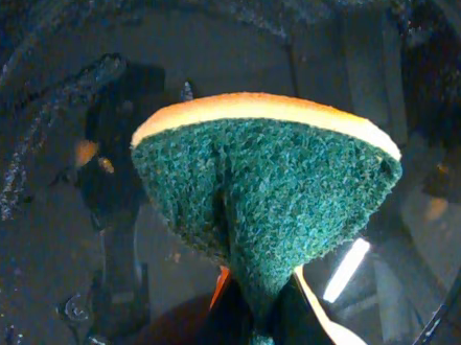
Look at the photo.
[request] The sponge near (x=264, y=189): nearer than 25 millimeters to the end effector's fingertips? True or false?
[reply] false
